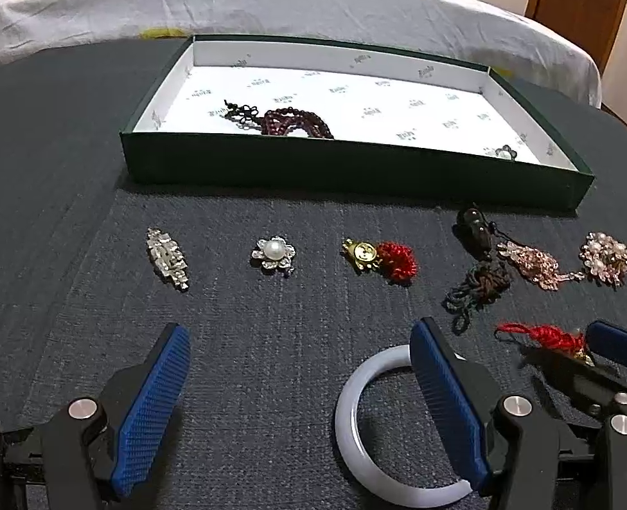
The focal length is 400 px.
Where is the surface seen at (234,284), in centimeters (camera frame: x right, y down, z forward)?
(-3.7, 1.4, 18.1)

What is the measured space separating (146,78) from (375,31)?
37.1 centimetres

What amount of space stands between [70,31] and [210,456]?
673 millimetres

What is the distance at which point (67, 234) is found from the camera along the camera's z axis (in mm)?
187

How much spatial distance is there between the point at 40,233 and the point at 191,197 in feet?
0.308

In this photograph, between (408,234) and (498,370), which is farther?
(408,234)

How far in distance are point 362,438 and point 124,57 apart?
483mm

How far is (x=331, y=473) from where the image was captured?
0.127 m

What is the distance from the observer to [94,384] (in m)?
0.135

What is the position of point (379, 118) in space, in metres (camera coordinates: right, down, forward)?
(0.056, -0.113, 0.314)

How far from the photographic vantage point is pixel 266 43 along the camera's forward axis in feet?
1.152

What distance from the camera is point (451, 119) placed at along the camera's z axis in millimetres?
334

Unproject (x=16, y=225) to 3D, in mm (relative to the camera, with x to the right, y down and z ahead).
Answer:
(-177, -15, 186)

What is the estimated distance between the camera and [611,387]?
0.390 ft

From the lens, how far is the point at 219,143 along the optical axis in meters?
0.206

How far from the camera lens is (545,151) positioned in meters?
0.296

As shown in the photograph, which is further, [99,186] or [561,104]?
[561,104]

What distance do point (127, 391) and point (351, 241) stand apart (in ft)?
0.467

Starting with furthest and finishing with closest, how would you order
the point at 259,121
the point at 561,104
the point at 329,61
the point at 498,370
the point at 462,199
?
the point at 561,104 > the point at 329,61 > the point at 259,121 > the point at 462,199 > the point at 498,370

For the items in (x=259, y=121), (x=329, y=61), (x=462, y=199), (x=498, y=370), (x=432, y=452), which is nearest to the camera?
(x=432, y=452)

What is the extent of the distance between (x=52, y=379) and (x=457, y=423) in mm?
150

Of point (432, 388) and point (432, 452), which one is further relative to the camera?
point (432, 452)

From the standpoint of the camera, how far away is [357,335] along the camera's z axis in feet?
0.558
